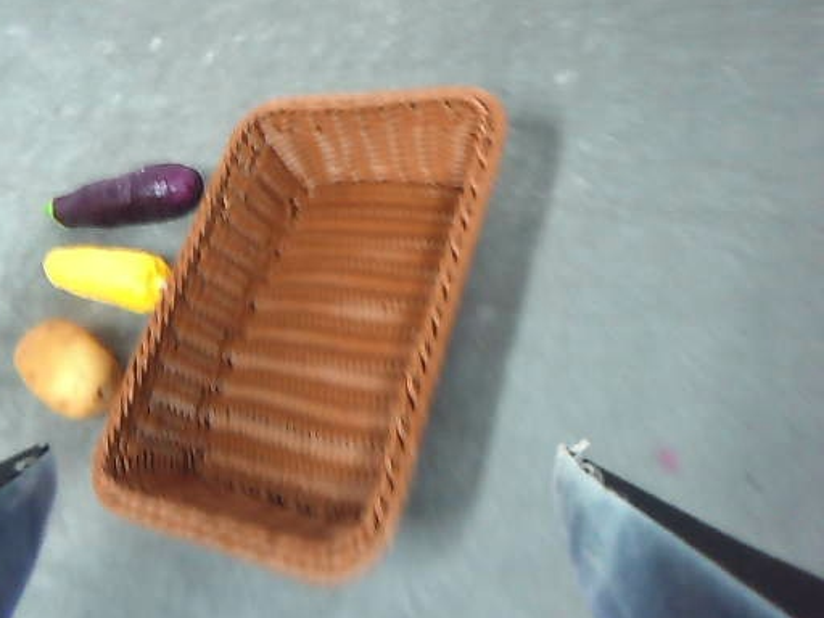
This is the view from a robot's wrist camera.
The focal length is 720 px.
Give me the longest visible dimension of the brown wicker basket.
27.5 centimeters
Would you say the tan potato or the purple eggplant is farther from the camera?
the purple eggplant
Quick one: depth of the brown wicker basket?
47.6 centimeters
